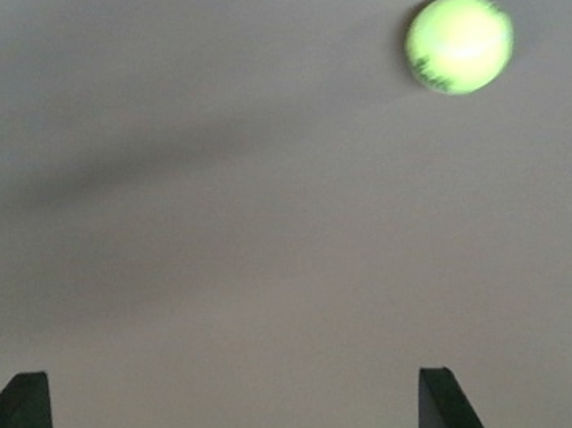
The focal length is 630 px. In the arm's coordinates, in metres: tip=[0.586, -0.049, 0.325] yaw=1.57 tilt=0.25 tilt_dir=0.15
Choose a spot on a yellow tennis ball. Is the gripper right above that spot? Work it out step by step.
Yellow tennis ball: at (461, 36)
Going straight down, the gripper lands at: (239, 76)
Offset right in the picture ≈ 0.148 m
Offset up in the picture ≈ 0.036 m
Picture right, in the arm's axes = (cos(yaw), sin(yaw)) = (cos(1.57), sin(1.57)) = (0.001, 1.000)
Picture up, in the arm's axes = (-sin(yaw), cos(yaw)) = (-1.000, 0.001)
Move = offset right * picture right + offset up * picture up = 0.148 * (0.001, 1.000) + 0.036 * (-1.000, 0.001) = (-0.036, 0.148) m
New position = tip + move = (0.586, -0.049) + (-0.036, 0.148) = (0.550, 0.099) m
Length of the move = sqrt((-0.036)^2 + 0.148^2) = 0.152 m
Lined up (within 0.02 m)? 0.152 >= 0.02, so no
